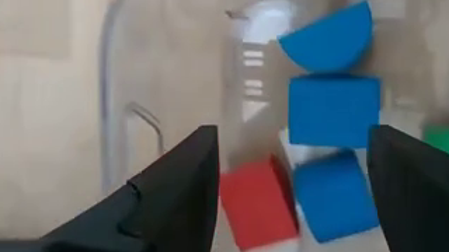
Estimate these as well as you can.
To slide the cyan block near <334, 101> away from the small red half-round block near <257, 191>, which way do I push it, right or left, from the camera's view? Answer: right
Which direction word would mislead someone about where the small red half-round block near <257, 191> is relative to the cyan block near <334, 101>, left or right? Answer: right
